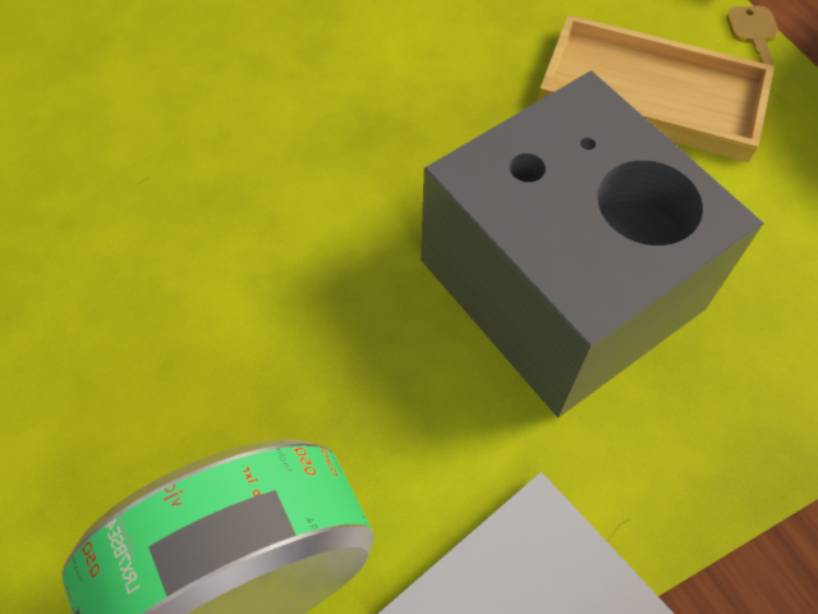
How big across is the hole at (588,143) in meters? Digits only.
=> 0.006
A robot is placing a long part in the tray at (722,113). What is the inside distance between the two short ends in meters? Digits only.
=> 0.092
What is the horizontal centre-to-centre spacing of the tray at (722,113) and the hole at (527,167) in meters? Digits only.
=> 0.118
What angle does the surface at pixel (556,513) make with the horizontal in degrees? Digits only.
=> 0
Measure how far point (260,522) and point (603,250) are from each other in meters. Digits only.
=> 0.142
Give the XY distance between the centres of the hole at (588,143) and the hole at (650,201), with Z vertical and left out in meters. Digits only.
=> 0.032
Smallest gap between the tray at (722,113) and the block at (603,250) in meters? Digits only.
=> 0.033
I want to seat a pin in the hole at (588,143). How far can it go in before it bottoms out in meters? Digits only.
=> 0.003
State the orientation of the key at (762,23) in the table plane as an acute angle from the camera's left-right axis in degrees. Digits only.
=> 87
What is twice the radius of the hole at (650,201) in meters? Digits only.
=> 0.036
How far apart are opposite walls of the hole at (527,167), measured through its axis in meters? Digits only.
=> 0.013
